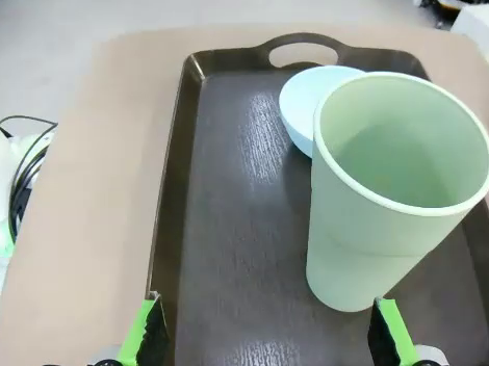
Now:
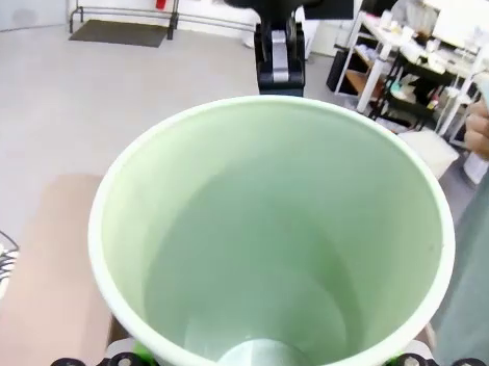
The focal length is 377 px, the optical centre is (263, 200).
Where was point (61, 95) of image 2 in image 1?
[108, 23]
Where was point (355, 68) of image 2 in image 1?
out of view
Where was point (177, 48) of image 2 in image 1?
out of view
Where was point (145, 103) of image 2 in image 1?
[195, 13]
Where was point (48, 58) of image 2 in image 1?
out of view
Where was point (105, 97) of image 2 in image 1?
[153, 15]
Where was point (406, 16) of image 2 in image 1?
out of view
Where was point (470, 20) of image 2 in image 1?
out of view
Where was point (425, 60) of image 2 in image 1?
out of view
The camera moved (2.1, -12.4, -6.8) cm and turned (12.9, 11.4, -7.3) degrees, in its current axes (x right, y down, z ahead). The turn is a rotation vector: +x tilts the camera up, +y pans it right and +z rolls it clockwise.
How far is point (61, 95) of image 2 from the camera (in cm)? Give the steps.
In image 1: (108, 23)
Lens distortion: too large to triangulate
Estimated depth ~ 224.4 cm
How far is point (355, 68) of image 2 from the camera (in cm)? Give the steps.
In image 1: out of view, so can't triangulate
Estimated depth ~ 305.8 cm
